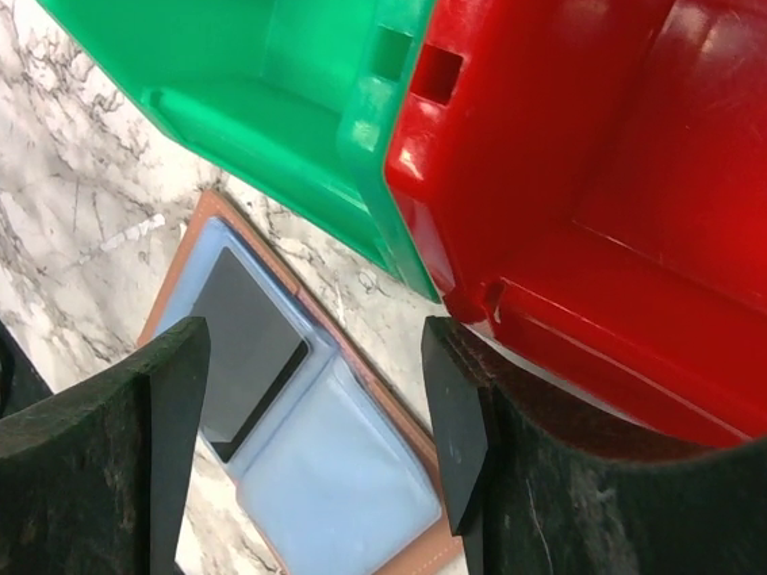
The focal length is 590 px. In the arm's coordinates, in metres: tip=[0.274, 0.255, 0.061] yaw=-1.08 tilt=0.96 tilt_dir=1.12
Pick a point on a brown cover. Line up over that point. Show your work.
Brown cover: pixel (437, 547)
Spot straight below the gripper: (418, 294)
Error right in the image ≈ 0.013 m
Error up in the image ≈ -0.080 m
Image right, in the arm's axes = (cos(yaw), sin(yaw)) = (cos(-1.08), sin(-1.08)) = (0.471, -0.882)
Image up, in the arm's axes = (-sin(yaw), cos(yaw)) = (0.882, 0.471)
Move = error right × image right + error up × image up = 0.013 × (0.471, -0.882) + (-0.080) × (0.882, 0.471) = (-0.064, -0.049) m
Target = tip + move = (0.274, 0.255) + (-0.064, -0.049) = (0.210, 0.206) m
Length of the move = √((-0.064)² + (-0.049)²) = 0.081 m
Already lined up (within 0.02 m)? 0.081 ≥ 0.02, so no
